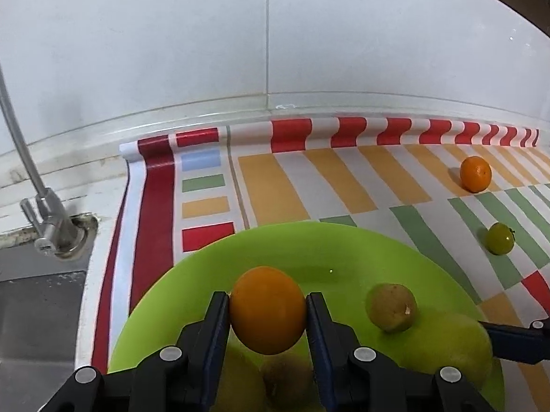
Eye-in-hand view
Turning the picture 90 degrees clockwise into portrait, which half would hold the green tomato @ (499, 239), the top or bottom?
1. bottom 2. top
1.
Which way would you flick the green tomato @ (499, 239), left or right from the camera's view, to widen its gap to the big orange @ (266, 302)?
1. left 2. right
2.
